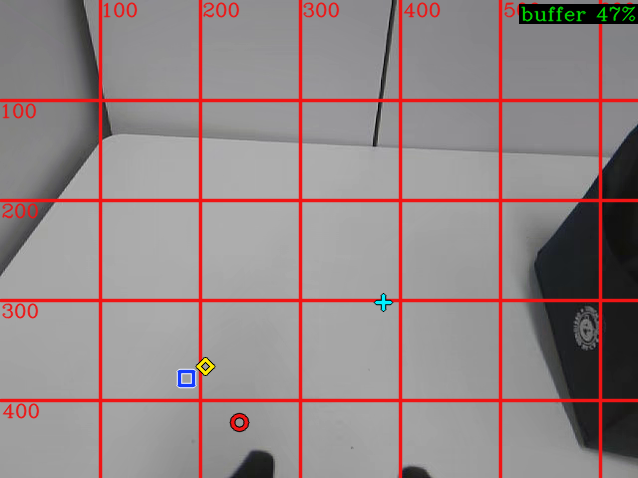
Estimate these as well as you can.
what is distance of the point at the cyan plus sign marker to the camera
Roughly 16.5 inches
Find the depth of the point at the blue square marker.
Roughly 14.1 inches
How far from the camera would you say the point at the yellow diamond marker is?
Roughly 14.4 inches
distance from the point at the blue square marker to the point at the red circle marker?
Roughly 2.1 inches
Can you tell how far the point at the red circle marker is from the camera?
Roughly 13.3 inches
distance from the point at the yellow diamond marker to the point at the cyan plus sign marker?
Roughly 6.1 inches
